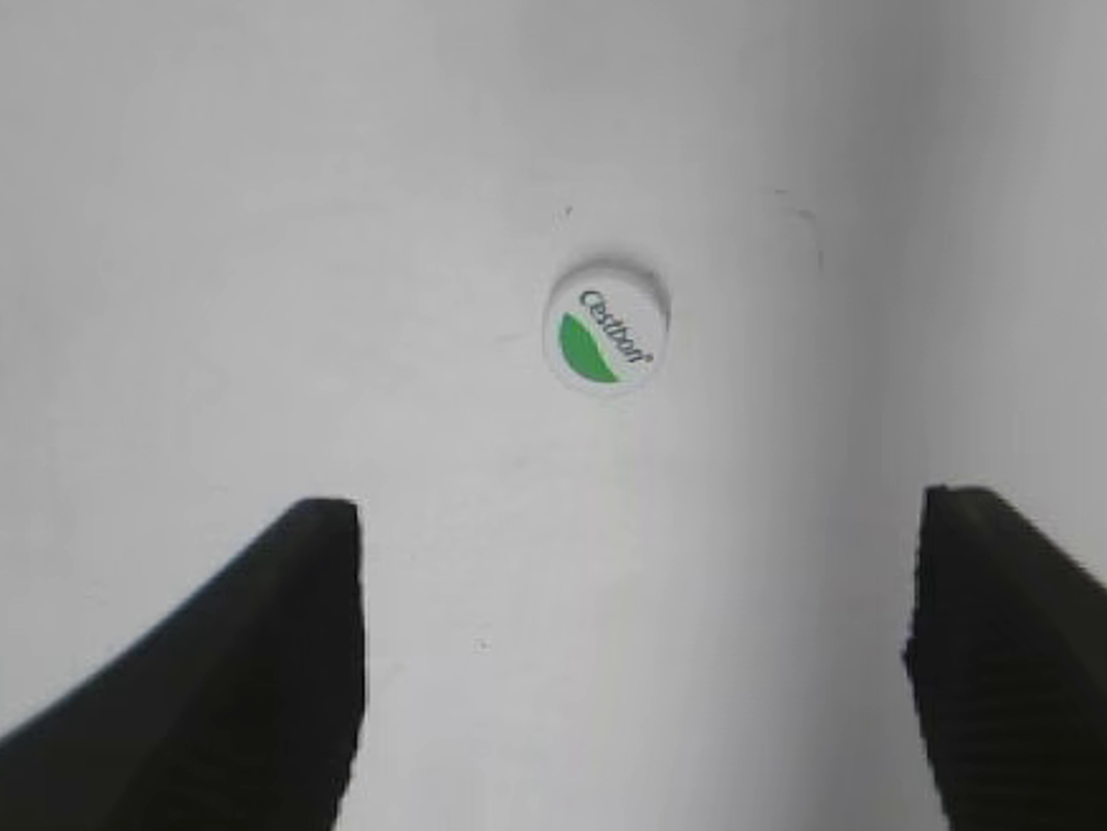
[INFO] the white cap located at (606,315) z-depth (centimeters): 29.3
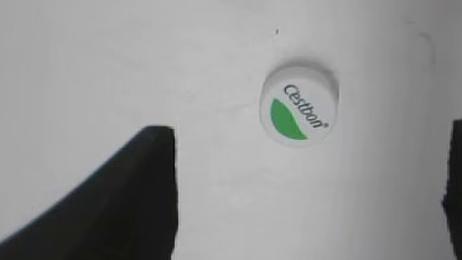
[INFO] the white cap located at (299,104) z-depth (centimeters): 22.9
